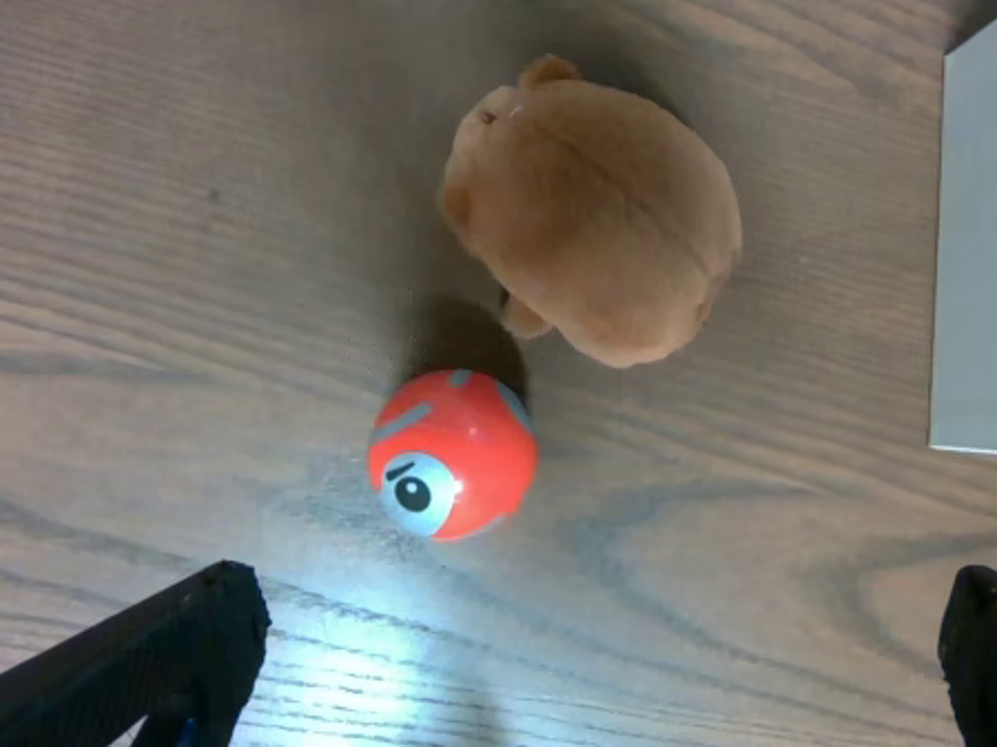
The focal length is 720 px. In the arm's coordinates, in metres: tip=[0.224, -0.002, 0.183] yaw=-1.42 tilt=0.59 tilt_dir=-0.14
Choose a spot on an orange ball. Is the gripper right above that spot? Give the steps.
Orange ball: pixel (450, 459)
Spot straight below the gripper: (505, 497)
Offset right in the picture: about -0.018 m
Offset up in the picture: about 0.012 m
Picture right, in the arm's axes = (cos(yaw), sin(yaw)) = (cos(-1.42), sin(-1.42)) = (0.150, -0.989)
Picture up, in the arm's axes = (-sin(yaw), cos(yaw)) = (0.989, 0.150)
Move = offset right * picture right + offset up * picture up = -0.018 * (0.150, -0.989) + 0.012 * (0.989, 0.150) = (0.009, 0.020) m
Goal = tip + move = (0.224, -0.002) + (0.009, 0.020) = (0.233, 0.018) m
Length of the move = sqrt(0.009^2 + 0.020^2) = 0.022 m
Lined up (within 0.02 m)? 0.022 >= 0.02, so no
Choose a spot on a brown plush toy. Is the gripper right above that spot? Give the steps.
Brown plush toy: pixel (590, 193)
Spot straight below the gripper: (505, 497)
Offset right in the picture: about 0.022 m
Offset up in the picture: about 0.095 m
Picture right, in the arm's axes = (cos(yaw), sin(yaw)) = (cos(-1.42), sin(-1.42)) = (0.150, -0.989)
Picture up, in the arm's axes = (-sin(yaw), cos(yaw)) = (0.989, 0.150)
Move = offset right * picture right + offset up * picture up = 0.022 * (0.150, -0.989) + 0.095 * (0.989, 0.150) = (0.097, -0.008) m
Goal = tip + move = (0.224, -0.002) + (0.097, -0.008) = (0.321, -0.010) m
Length of the move = sqrt(0.097^2 + (-0.008)^2) = 0.097 m
Lined up (within 0.02 m)? 0.097 >= 0.02, so no
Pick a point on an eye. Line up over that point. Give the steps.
Eye: pixel (417, 490)
Spot straight below the gripper: (505, 497)
Offset right in the picture: about -0.028 m
Offset up in the picture: about 0.002 m
Picture right, in the arm's axes = (cos(yaw), sin(yaw)) = (cos(-1.42), sin(-1.42)) = (0.150, -0.989)
Picture up, in the arm's axes = (-sin(yaw), cos(yaw)) = (0.989, 0.150)
Move = offset right * picture right + offset up * picture up = -0.028 * (0.150, -0.989) + 0.002 * (0.989, 0.150) = (-0.002, 0.028) m
Goal = tip + move = (0.224, -0.002) + (-0.002, 0.028) = (0.222, 0.026) m
Length of the move = sqrt((-0.002)^2 + 0.028^2) = 0.028 m
Lined up to begin with (within 0.02 m)? 0.028 >= 0.02, so no
